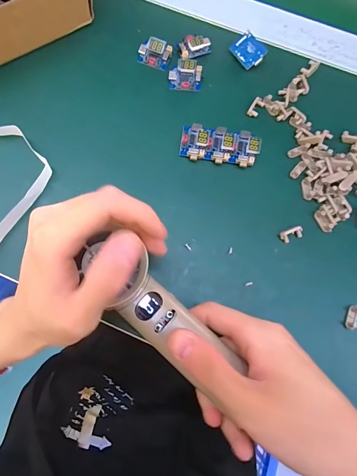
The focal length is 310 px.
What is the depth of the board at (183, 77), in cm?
28.5
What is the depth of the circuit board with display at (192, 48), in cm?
29.1
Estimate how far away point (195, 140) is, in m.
0.266
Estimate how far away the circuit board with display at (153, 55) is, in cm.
29.1
